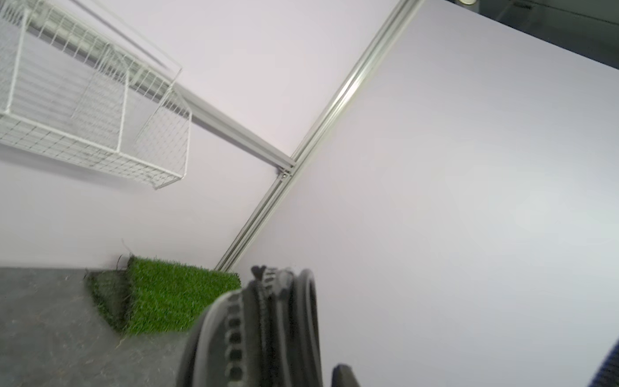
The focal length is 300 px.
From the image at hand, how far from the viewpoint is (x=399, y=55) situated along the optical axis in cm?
86.1

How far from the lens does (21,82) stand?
0.38 m

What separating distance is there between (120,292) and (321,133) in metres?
0.63

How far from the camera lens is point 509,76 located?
73.8cm

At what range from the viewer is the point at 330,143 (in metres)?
0.89

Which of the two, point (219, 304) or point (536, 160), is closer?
point (219, 304)

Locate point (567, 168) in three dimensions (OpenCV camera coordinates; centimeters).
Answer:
(50.4, -4.3, 65.0)

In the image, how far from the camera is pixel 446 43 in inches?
32.09

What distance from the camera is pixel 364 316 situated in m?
0.72

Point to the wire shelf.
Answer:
[82,138]

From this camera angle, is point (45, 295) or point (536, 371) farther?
point (536, 371)

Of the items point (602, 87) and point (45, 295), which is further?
point (602, 87)

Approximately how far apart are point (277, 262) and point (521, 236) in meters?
0.57

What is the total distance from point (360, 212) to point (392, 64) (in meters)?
0.39

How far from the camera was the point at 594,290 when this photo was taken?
23.01 inches

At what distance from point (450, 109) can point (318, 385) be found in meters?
0.81

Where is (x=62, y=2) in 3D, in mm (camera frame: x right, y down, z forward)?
(-313, -225, 363)

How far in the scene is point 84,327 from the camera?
461mm
